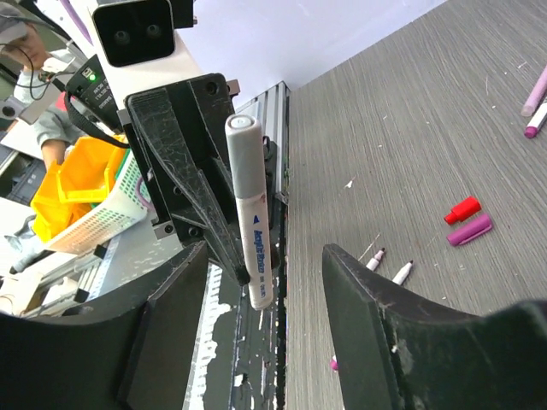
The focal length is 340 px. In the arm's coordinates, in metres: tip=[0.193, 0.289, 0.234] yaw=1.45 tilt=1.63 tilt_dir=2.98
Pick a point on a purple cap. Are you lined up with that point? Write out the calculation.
Purple cap: at (479, 225)
Where the gripper would land if lowered straight down: (263, 249)
Offset right in the picture: about 0.107 m
Offset up in the picture: about 0.116 m
Picture right, in the arm's axes = (cos(yaw), sin(yaw)) = (cos(1.45), sin(1.45)) = (0.121, 0.993)
Picture up, in the arm's axes = (-sin(yaw), cos(yaw)) = (-0.993, 0.121)
Move = offset right * picture right + offset up * picture up = 0.107 * (0.121, 0.993) + 0.116 * (-0.993, 0.121) = (-0.102, 0.120) m
Target = tip + move = (0.193, 0.289) + (-0.102, 0.120) = (0.091, 0.409) m
Distance to move = sqrt((-0.102)^2 + 0.120^2) = 0.157 m
Lined up (within 0.02 m)? 0.157 >= 0.02, so no
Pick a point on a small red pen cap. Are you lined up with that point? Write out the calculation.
Small red pen cap: at (470, 205)
Where the gripper would land if lowered straight down: (263, 249)
Offset right in the picture: about 0.108 m
Offset up in the picture: about 0.139 m
Picture right, in the arm's axes = (cos(yaw), sin(yaw)) = (cos(1.45), sin(1.45)) = (0.121, 0.993)
Picture up, in the arm's axes = (-sin(yaw), cos(yaw)) = (-0.993, 0.121)
Move = offset right * picture right + offset up * picture up = 0.108 * (0.121, 0.993) + 0.139 * (-0.993, 0.121) = (-0.125, 0.124) m
Target = tip + move = (0.193, 0.289) + (-0.125, 0.124) = (0.068, 0.413) m
Distance to move = sqrt((-0.125)^2 + 0.124^2) = 0.176 m
Lined up (within 0.02 m)? 0.176 >= 0.02, so no
